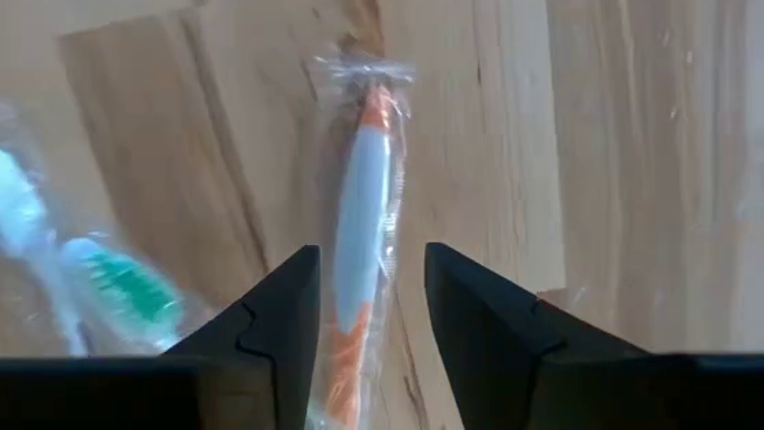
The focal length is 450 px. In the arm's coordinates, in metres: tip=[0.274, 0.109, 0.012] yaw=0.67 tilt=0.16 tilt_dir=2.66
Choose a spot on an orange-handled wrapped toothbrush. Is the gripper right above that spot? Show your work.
Orange-handled wrapped toothbrush: pixel (360, 211)
Spot straight below the gripper: (379, 235)
Offset right in the picture ~ -0.005 m
Offset up in the picture ~ 0.007 m
Picture right, in the arm's axes = (cos(yaw), sin(yaw)) = (cos(0.67), sin(0.67)) = (0.784, 0.621)
Picture up, in the arm's axes = (-sin(yaw), cos(yaw)) = (-0.621, 0.784)
Move = offset right * picture right + offset up * picture up = -0.005 * (0.784, 0.621) + 0.007 * (-0.621, 0.784) = (-0.008, 0.002) m
Target = tip + move = (0.274, 0.109) + (-0.008, 0.002) = (0.266, 0.111) m
Distance to move = sqrt((-0.008)**2 + 0.002**2) = 0.008 m
Lined up (within 0.02 m)? 0.008 < 0.02, so yes
